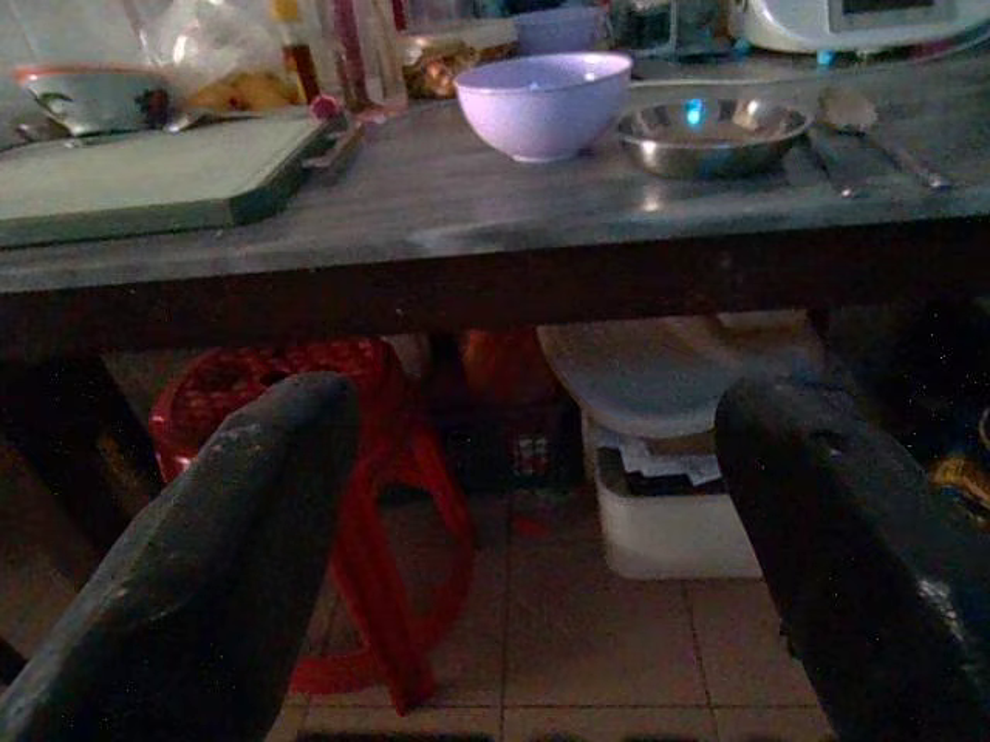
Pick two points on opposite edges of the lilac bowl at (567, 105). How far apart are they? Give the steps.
Actual span ≈ 12.4 cm
Opposite edges: (462, 115), (625, 100)
Span in the image = √((625 - 462)² + (115 - 100)²) = 164 px
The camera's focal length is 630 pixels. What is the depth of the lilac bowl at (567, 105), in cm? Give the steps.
Distance = focal length × actual span / span in the image = 630 × 12.4 / 164 = 47.6 cm
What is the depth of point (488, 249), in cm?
40.3
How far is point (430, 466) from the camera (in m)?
0.919
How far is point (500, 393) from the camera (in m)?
1.051
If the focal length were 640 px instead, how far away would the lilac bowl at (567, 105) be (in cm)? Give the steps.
Distance = focal length × actual span / span in the image = 640 × 12.4 / 164 = 48.4 cm
